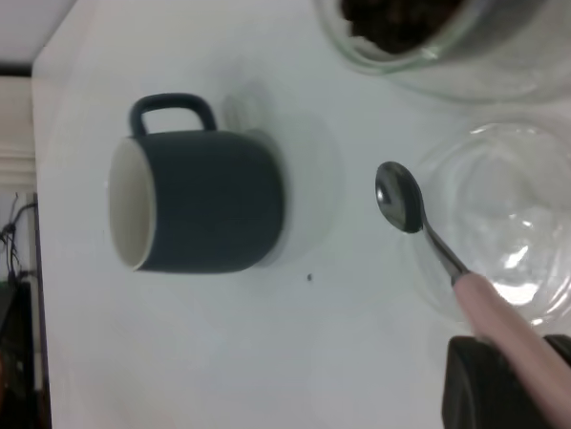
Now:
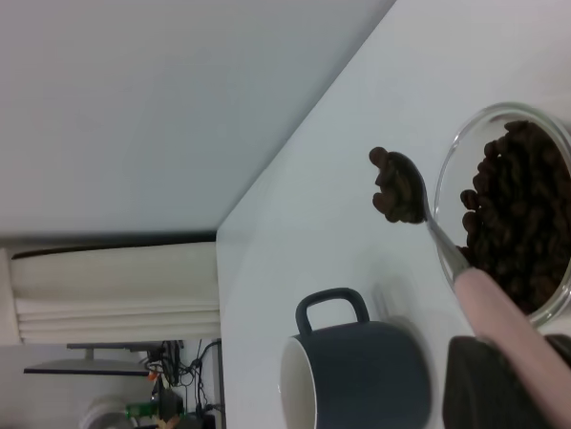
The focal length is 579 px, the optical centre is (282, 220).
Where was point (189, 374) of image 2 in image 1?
[0, 240]
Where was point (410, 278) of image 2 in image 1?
[268, 82]
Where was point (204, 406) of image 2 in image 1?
[18, 273]
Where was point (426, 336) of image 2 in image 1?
[282, 146]
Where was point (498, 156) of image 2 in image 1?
out of view
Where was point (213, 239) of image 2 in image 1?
[28, 74]
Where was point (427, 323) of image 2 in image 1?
[284, 131]
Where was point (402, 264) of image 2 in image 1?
[261, 66]
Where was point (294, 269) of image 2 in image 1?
[128, 95]
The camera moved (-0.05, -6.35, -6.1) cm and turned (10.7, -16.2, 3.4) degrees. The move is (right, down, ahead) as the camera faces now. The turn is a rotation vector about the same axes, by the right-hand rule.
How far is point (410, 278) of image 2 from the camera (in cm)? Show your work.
Match in image 1: (268, 82)
Lens distortion: small
With the camera's turn undone = (268, 82) rotated by (-10.7, 16.2, -3.4) degrees = (429, 187)
Parallax in y = 187 - 278 = -91 px
Pixels from centre = 187 - 220 = -33 px
Depth = (focal length · move down - pixels from centre · move ahead) / parallax = (579 · (-6.35) - (-33) · (-6.1)) / (-91) = (-3676.65 - 201.3) / (-91) = -3877.95 / (-91) = 42.6 cm
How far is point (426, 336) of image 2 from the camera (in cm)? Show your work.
Match in image 1: (282, 146)
Lens distortion: small
With the camera's turn undone = (282, 146) rotated by (-10.7, 16.2, -3.4) degrees = (449, 250)
Parallax in y = 250 - 336 = -86 px
Pixels from centre = 250 - 220 = 30 px
Depth = (focal length · move down - pixels from centre · move ahead) / parallax = (579 · (-6.35) - 30 · (-6.1)) / (-86) = (-3676.65 - (-183)) / (-86) = -3493.65 / (-86) = 40.6 cm
